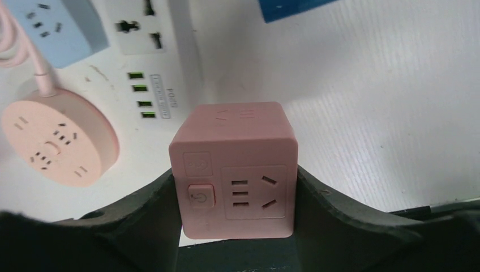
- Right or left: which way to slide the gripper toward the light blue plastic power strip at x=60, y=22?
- Left
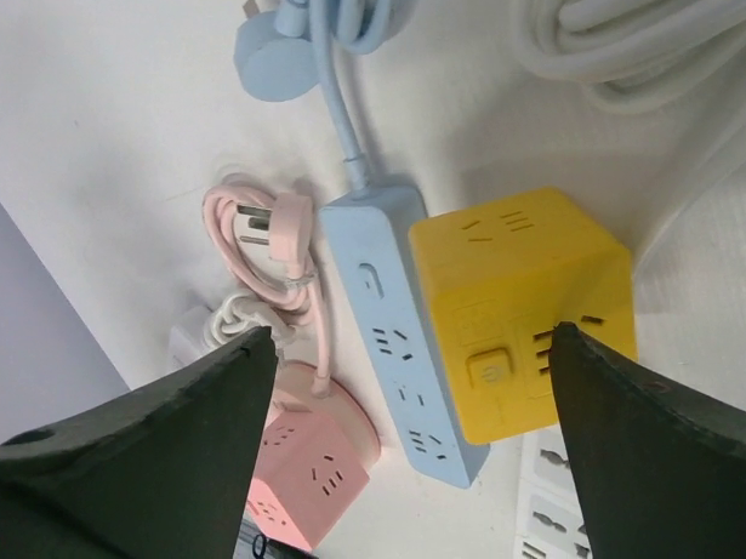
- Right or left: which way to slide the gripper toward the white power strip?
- Right
